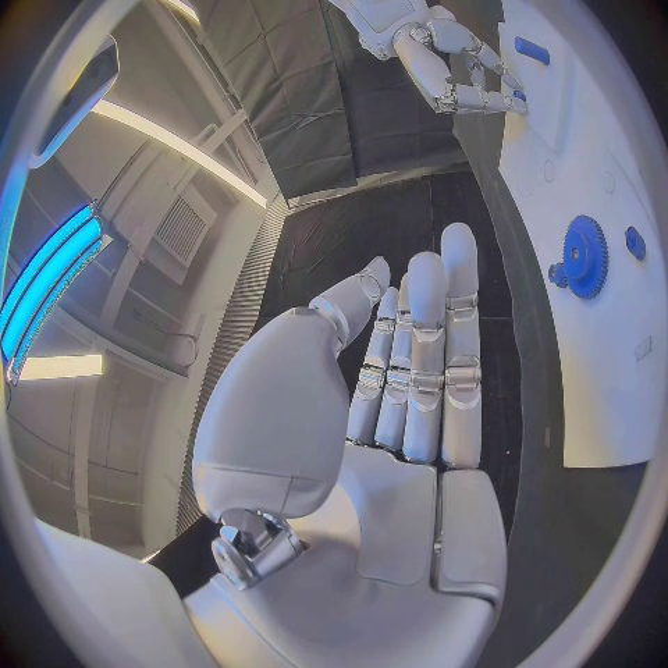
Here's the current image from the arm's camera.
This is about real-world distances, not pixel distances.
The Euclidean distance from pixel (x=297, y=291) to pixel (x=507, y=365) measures 106.0 centimetres.
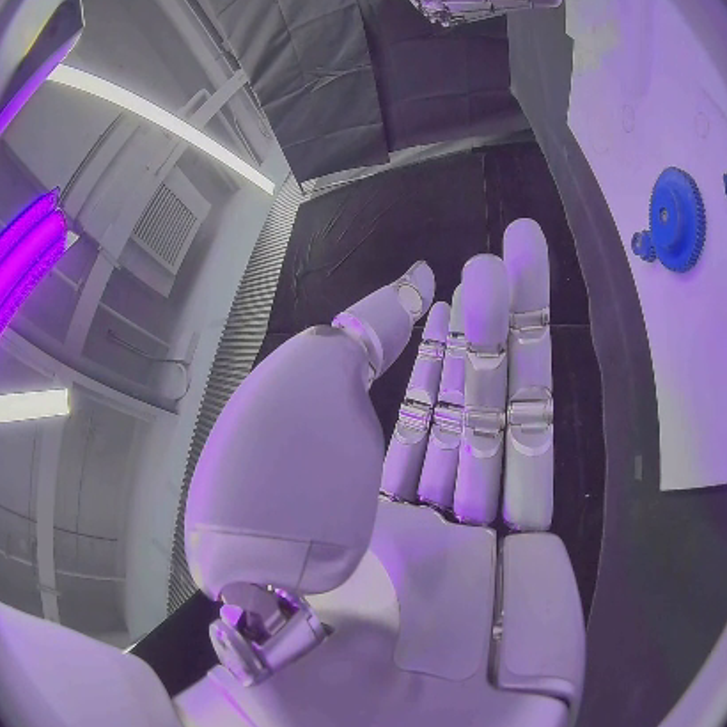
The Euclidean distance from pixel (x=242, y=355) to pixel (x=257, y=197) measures 135.0 centimetres.
